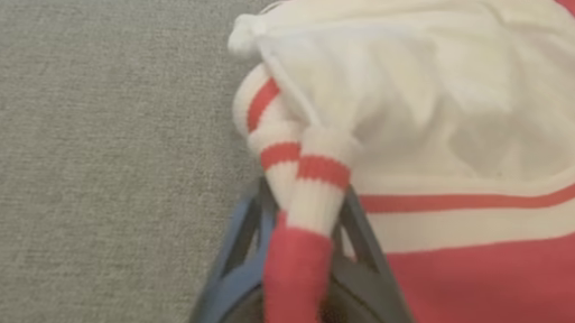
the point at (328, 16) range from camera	16.6 cm
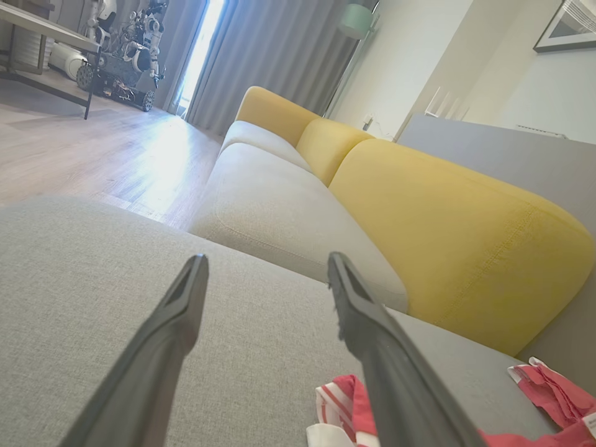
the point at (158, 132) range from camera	238.7 cm
